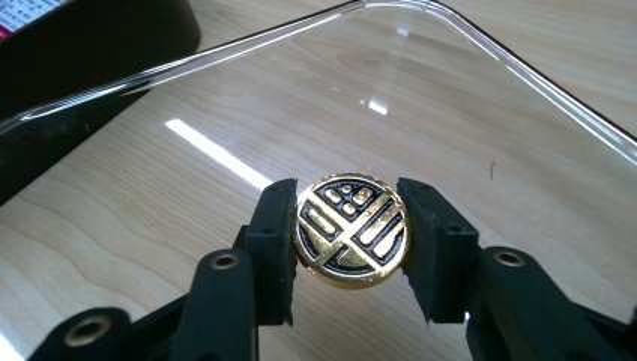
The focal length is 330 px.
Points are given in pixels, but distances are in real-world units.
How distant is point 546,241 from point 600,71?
0.403 ft

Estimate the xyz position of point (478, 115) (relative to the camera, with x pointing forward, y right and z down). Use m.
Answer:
(0.181, 0.089, -0.036)

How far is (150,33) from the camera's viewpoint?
0.196 meters

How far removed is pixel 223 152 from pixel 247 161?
0.63 inches

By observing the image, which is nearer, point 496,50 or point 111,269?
point 111,269

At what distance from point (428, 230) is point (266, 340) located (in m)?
0.087

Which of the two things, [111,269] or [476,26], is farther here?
[476,26]

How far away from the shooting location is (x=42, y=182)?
7.12 inches

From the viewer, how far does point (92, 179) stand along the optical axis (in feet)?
0.588

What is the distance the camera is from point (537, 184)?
155mm

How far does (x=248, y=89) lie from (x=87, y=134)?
0.326 ft

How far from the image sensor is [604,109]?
0.576 ft

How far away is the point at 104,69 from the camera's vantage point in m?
0.184

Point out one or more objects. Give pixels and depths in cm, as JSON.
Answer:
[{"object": "lid", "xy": [451, 97], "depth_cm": 18.9}, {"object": "round gold-and-black knob", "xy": [350, 229], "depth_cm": 8.8}]

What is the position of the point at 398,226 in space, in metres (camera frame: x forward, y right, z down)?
(0.087, 0.021, 0.012)

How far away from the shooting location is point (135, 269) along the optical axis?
0.490ft

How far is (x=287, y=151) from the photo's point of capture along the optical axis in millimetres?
178

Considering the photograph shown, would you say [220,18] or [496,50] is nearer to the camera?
[496,50]
